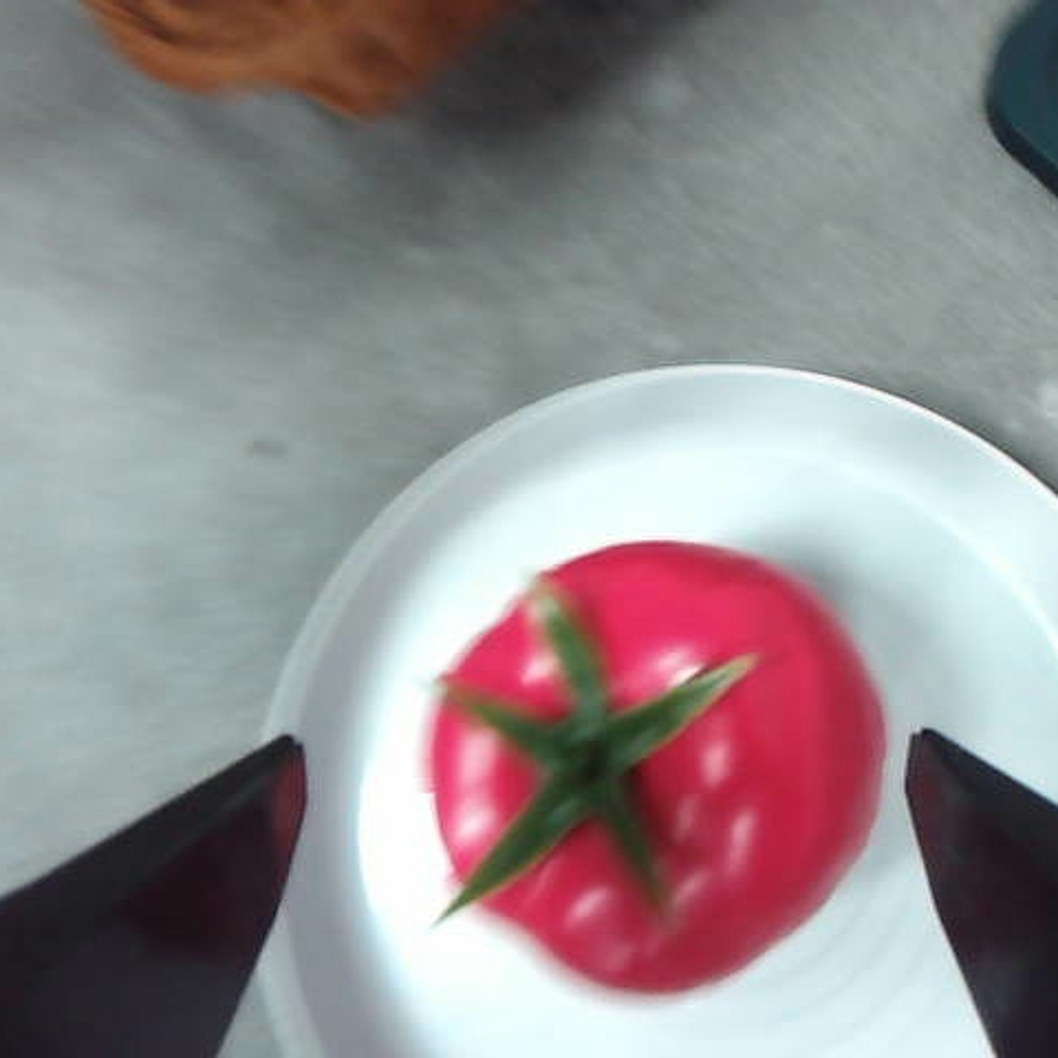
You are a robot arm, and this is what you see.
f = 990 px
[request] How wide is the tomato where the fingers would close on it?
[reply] 7.3 cm.
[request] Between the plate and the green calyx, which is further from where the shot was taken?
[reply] The plate.
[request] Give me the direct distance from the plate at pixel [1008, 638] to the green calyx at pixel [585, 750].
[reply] 10.2 cm.
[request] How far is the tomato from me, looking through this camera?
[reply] 15.0 cm.
